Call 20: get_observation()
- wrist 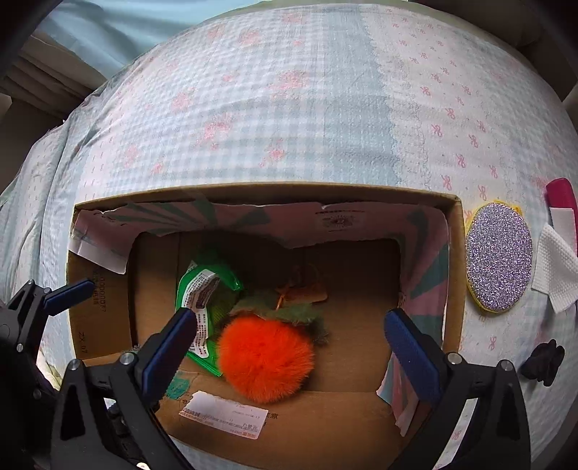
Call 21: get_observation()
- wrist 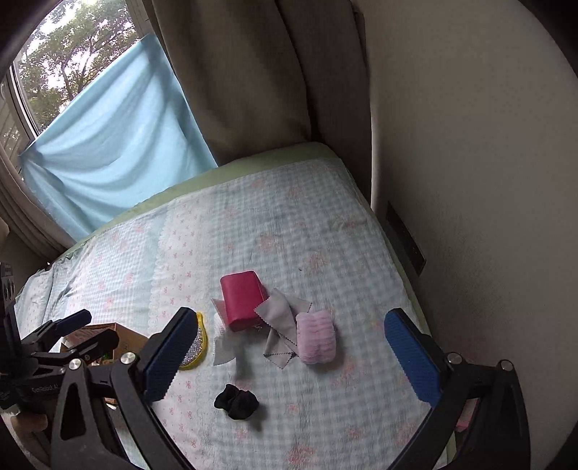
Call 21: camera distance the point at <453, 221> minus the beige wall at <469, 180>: 87 mm.
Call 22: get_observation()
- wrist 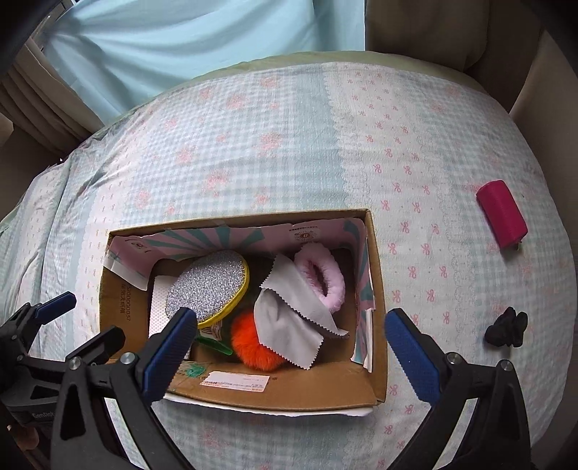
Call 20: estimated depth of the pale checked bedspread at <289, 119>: 210 mm.
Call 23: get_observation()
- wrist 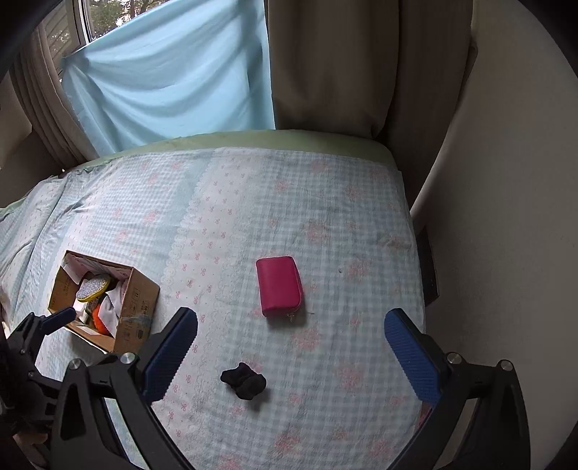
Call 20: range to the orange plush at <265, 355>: 137 mm.
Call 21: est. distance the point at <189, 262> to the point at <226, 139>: 441 mm.
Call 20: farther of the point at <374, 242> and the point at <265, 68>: The point at <265, 68>.
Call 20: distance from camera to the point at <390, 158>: 184 mm.
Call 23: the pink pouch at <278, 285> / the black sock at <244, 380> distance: 168 mm.
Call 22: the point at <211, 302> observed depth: 201 mm.
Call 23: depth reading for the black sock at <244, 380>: 296 mm.
